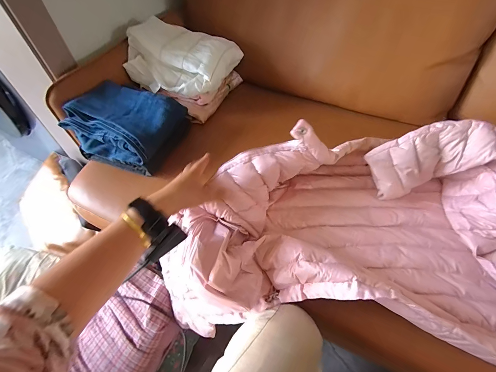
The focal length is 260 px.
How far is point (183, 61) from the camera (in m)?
0.632
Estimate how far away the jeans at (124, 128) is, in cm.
61.5
